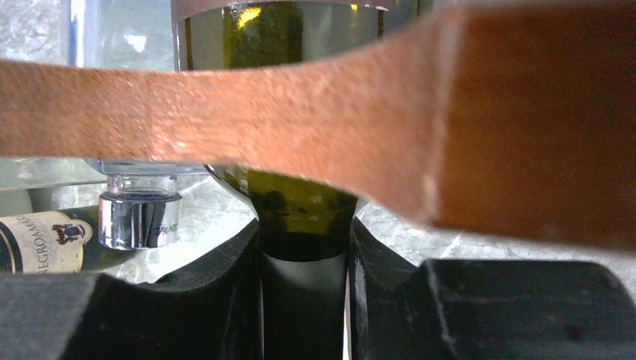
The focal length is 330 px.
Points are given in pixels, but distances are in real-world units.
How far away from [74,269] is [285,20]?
0.358 m

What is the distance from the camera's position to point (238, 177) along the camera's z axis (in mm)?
91

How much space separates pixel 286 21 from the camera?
0.073 m

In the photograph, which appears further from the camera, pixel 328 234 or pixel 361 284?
pixel 328 234

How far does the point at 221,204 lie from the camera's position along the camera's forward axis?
13.40 inches

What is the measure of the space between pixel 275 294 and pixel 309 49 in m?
0.076

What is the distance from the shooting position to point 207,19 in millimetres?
78

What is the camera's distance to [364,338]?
75 millimetres

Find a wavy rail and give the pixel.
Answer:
[300, 98]

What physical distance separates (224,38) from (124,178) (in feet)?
0.305

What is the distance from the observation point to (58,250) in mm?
297

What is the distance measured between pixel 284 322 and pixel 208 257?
0.117 ft

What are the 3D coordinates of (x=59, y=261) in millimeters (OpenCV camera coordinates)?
(-245, 77, 298)

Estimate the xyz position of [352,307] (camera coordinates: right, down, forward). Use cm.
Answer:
(0.9, 4.3, 10.8)

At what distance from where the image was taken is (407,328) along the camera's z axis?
0.047 m

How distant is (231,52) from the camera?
7.8 centimetres

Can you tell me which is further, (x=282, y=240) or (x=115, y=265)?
(x=115, y=265)

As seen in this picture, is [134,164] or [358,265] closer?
[358,265]
